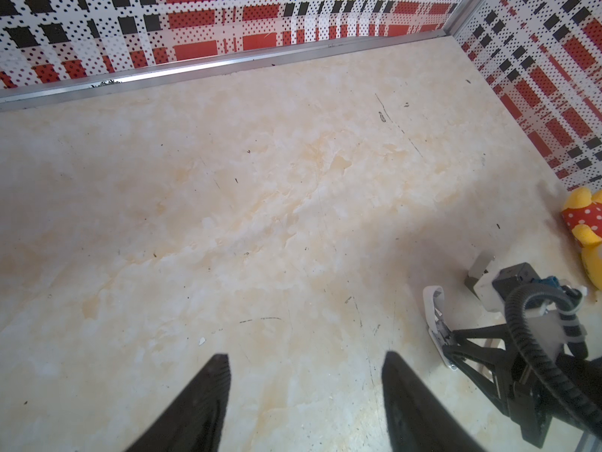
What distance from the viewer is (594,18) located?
0.49 m

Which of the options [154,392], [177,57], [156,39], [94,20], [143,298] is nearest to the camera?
[154,392]

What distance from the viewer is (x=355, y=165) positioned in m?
0.41

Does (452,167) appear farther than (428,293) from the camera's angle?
Yes

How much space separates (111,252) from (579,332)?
45.6 centimetres

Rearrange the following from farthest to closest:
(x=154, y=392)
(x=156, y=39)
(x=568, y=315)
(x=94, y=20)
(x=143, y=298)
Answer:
(x=156, y=39)
(x=94, y=20)
(x=143, y=298)
(x=154, y=392)
(x=568, y=315)

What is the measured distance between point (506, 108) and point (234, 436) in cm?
81.1

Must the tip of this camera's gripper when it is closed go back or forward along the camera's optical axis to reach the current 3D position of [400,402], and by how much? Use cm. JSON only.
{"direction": "back", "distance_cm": 1.7}

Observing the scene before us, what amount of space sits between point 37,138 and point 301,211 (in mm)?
318

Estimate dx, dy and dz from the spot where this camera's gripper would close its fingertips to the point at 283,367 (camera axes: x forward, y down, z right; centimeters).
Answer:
(19.5, 9.9, -2.0)

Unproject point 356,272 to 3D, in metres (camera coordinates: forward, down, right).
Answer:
(0.353, 0.060, 0.078)

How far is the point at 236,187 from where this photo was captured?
1.127ft

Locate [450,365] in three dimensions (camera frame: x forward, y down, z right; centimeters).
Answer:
(34.3, 17.6, 20.2)

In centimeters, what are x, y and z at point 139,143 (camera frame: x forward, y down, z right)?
(32.6, -9.8, -20.4)

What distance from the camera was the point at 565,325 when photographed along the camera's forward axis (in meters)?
0.22

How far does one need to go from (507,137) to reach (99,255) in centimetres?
77.5

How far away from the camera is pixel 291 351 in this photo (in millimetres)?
297

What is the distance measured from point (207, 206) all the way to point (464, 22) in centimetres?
81.2

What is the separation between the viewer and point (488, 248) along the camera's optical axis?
1.437 feet

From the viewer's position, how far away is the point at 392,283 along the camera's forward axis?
36.4cm

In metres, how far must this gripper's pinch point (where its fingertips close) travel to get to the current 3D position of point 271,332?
0.22

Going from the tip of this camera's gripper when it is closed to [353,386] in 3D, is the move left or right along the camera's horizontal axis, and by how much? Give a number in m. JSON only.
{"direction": "right", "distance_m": 0.062}

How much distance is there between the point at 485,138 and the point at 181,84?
0.60 m

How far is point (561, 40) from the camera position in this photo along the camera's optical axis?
0.54 metres

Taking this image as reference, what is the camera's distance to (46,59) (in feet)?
1.06

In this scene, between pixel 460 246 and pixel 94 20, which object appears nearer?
pixel 94 20

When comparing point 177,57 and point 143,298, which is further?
point 177,57
